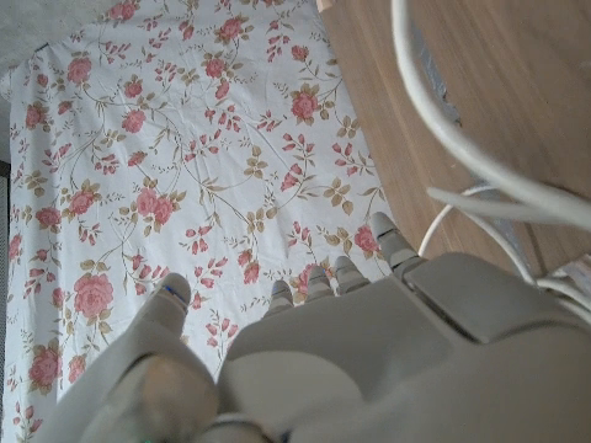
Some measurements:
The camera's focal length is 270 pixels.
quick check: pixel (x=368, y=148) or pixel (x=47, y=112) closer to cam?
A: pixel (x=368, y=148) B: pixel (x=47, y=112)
A
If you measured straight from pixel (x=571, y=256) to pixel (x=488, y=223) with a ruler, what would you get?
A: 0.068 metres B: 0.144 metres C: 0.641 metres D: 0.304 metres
A
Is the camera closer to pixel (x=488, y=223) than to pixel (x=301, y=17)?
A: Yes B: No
A
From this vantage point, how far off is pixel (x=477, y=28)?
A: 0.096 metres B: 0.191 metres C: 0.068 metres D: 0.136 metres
B
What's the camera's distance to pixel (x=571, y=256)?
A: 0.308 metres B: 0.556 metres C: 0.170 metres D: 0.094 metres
C
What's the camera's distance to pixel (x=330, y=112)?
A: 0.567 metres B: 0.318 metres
A
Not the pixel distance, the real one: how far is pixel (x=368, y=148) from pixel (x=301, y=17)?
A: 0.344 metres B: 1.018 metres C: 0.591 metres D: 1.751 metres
A
